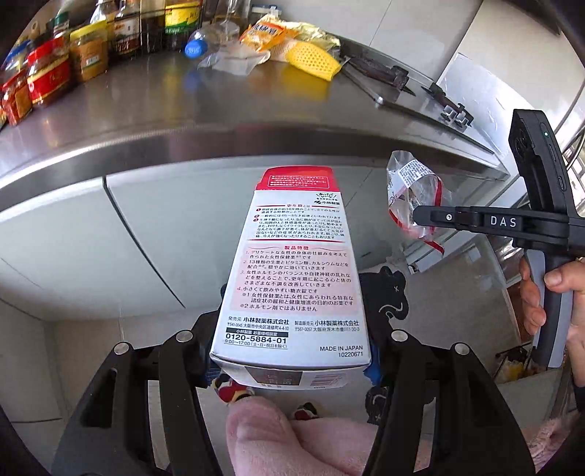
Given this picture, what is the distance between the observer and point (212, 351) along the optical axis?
0.070m

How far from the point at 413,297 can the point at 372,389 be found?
582 mm

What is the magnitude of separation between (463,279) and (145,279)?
1.921m

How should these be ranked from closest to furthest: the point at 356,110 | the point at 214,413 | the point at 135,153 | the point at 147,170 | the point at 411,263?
the point at 135,153 < the point at 147,170 < the point at 356,110 < the point at 214,413 < the point at 411,263

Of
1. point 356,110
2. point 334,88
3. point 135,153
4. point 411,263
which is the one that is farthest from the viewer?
point 411,263

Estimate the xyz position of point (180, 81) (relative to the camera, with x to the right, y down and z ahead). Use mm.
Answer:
(-139, -192, 205)

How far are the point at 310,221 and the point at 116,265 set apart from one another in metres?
0.427

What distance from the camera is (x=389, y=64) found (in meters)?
0.665

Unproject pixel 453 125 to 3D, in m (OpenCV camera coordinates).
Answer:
(0.436, -0.297, 0.438)

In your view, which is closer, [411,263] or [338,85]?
[338,85]

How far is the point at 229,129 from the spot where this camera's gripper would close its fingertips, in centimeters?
14.6

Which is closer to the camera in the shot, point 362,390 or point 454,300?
point 362,390

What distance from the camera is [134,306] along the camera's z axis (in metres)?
0.569

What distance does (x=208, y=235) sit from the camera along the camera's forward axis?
36.4 centimetres

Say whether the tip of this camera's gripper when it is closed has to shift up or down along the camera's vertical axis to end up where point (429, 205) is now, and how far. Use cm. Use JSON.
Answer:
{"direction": "up", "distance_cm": 6.3}

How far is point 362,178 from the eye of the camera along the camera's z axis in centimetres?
35.5

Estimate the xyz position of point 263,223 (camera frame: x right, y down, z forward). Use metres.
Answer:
(-0.015, -0.007, 0.116)

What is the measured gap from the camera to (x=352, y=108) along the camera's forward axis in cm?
26.2

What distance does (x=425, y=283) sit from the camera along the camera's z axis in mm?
1211

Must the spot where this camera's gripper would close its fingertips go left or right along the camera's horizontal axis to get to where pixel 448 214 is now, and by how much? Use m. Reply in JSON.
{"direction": "right", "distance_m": 0.125}

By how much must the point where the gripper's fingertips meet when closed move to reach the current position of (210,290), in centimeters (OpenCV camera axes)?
(-24.5, 13.0, 50.1)

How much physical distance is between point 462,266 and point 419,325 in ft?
2.587

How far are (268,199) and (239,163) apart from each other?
0.376 feet

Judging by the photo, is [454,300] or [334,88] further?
[454,300]

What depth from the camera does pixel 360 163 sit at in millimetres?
303

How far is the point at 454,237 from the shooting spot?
0.893 metres

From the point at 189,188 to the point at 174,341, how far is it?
0.731ft
